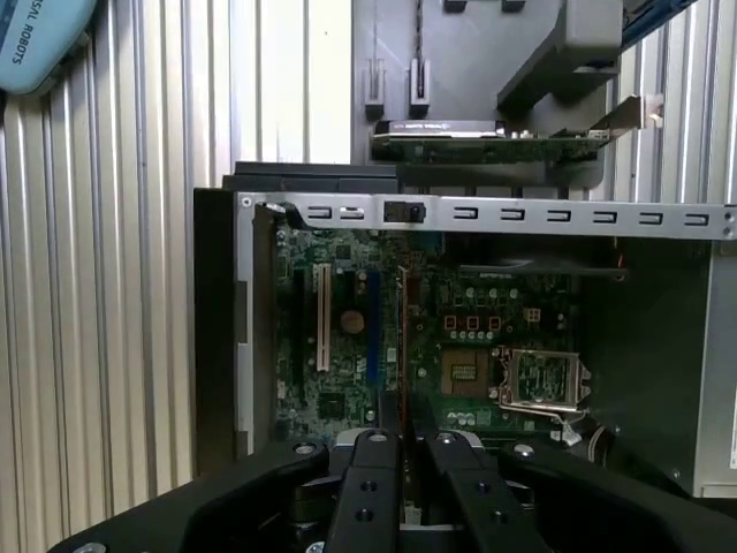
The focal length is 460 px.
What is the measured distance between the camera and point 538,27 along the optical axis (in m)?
0.363

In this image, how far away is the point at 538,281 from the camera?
1.229 ft

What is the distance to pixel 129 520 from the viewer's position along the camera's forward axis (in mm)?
78

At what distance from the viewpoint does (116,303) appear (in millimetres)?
390

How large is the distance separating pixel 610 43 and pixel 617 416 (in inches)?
9.36

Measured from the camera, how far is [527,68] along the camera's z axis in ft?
0.971

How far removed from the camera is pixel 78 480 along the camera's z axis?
0.407 metres

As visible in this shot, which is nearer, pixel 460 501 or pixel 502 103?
pixel 460 501

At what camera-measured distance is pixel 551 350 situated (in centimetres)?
37.5

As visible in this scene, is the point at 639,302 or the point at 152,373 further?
the point at 152,373

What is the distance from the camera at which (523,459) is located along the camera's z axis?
10.2cm

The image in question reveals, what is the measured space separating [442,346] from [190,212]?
239 millimetres

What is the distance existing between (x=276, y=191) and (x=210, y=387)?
102mm

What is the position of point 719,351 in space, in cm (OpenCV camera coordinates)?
(18.2, 3.7, 23.5)

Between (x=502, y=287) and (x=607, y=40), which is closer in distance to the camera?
(x=607, y=40)

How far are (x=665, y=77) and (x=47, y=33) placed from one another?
1.604 feet

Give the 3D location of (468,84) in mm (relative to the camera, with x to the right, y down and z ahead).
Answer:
(80, -160, 368)
